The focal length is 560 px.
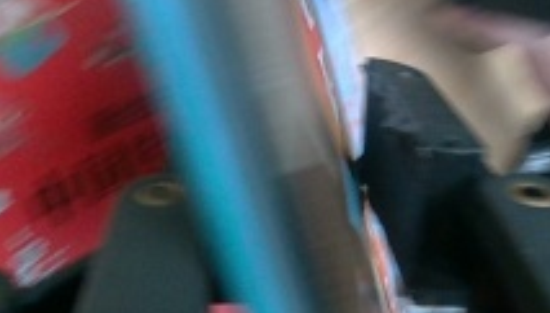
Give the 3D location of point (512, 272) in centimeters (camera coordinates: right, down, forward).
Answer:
(2.7, 1.3, 6.6)

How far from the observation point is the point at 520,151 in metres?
0.433

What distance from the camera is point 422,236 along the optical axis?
0.274ft

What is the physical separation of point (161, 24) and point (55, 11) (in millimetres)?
146

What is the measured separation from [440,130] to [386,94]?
14mm

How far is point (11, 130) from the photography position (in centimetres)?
18.0

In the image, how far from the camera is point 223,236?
6.8cm

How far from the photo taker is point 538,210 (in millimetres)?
73

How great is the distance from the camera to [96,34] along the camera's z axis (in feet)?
0.648

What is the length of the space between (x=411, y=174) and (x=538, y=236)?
0.062 ft

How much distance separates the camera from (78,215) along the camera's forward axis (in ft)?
0.643

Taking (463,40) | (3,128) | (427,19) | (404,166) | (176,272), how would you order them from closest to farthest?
(176,272) < (404,166) < (3,128) < (427,19) < (463,40)

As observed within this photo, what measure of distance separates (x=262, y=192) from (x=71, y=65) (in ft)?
0.479

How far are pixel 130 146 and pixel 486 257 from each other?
0.516 ft

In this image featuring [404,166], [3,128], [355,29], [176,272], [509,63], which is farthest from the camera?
[509,63]

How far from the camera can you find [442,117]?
0.089 m

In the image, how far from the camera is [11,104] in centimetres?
17.9

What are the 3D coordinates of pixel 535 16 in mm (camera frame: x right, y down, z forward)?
(123, -66, 262)

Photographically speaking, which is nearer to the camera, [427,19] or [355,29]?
[355,29]

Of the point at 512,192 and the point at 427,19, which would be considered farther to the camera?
the point at 427,19

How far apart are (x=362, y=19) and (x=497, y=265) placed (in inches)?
10.26

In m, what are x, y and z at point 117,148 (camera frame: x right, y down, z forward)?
(-0.058, -0.003, 0.204)

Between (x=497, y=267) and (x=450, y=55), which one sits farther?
(x=450, y=55)
